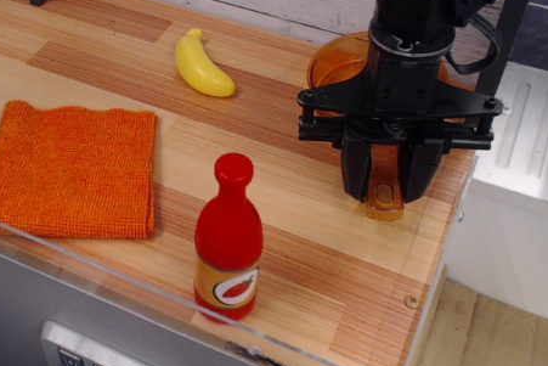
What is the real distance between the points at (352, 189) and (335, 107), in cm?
5.7
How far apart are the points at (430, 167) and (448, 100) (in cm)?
3.8
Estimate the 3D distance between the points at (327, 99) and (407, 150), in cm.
6.8
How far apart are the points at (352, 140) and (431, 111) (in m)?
0.043
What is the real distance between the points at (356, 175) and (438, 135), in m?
0.049
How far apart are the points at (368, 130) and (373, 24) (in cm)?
6.4
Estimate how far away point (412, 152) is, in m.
0.416
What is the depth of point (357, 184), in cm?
41.6
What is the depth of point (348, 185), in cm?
41.8
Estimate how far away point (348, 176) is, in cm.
41.3
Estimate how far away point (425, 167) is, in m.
0.400
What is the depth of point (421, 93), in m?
0.371
